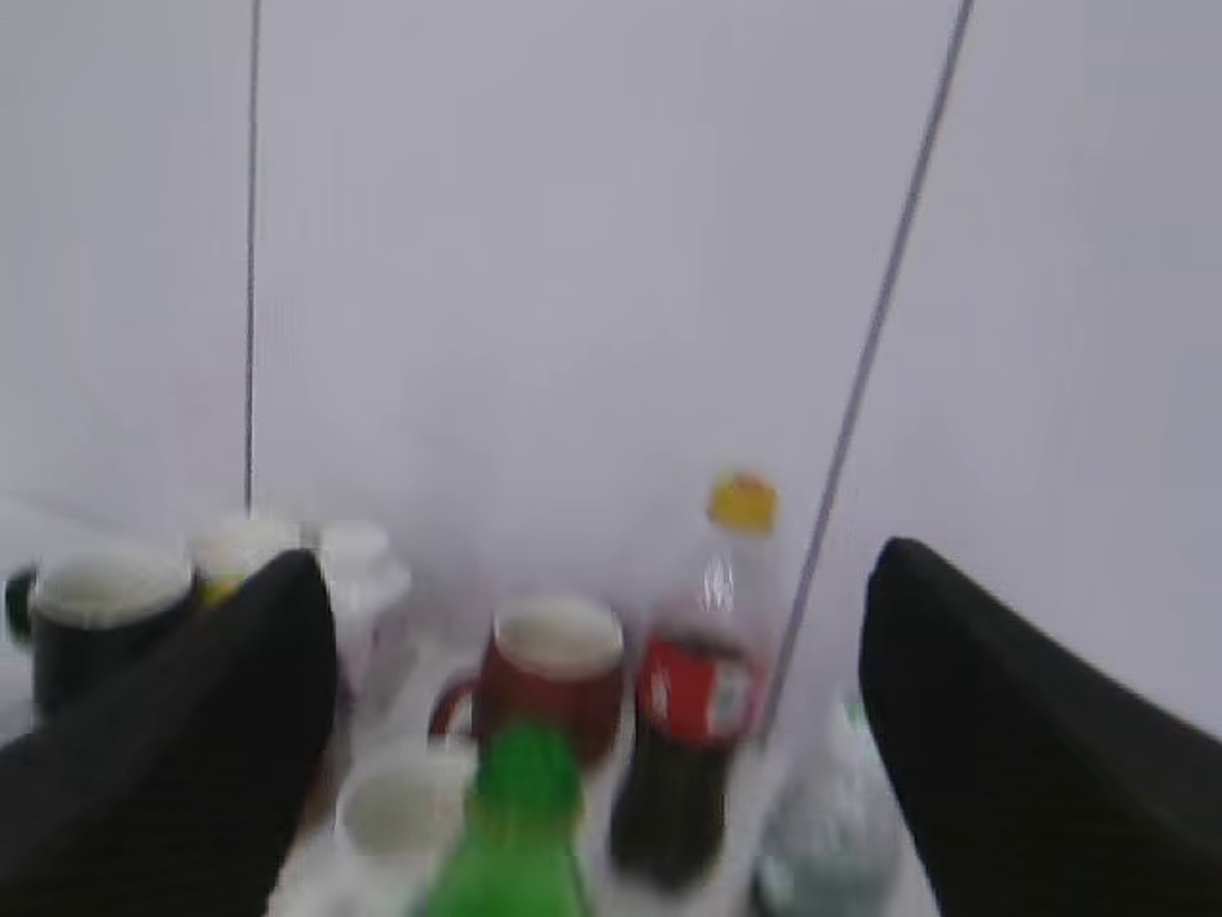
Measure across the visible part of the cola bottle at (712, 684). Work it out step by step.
Physical span ≈ 5.6 cm
Edges: (642, 665), (762, 698)
Span in pixels = sqrt((762 - 642)^2 + (698 - 665)^2) = 124 px
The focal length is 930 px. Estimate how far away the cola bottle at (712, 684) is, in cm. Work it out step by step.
Depth = focal length * physical span / span in pixels = 930 * 5.6 / 124 = 42.0 cm
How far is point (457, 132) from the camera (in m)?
0.536
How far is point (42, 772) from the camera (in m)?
0.073
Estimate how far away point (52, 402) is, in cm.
71.1
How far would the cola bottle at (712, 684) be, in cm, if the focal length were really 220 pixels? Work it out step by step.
Depth = focal length * physical span / span in pixels = 220 * 5.6 / 124 = 9.9 cm
